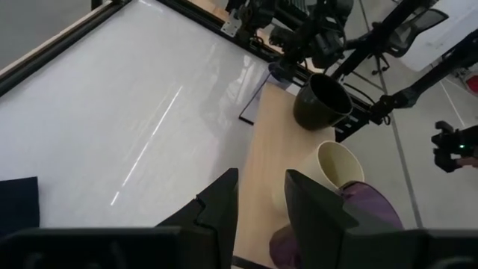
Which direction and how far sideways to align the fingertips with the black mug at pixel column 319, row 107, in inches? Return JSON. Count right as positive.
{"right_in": 5.2}
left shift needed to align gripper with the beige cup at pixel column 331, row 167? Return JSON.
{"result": false}
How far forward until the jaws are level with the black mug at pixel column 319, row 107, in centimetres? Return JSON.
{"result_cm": 34.0}
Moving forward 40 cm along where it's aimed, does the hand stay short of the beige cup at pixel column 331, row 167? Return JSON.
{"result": false}
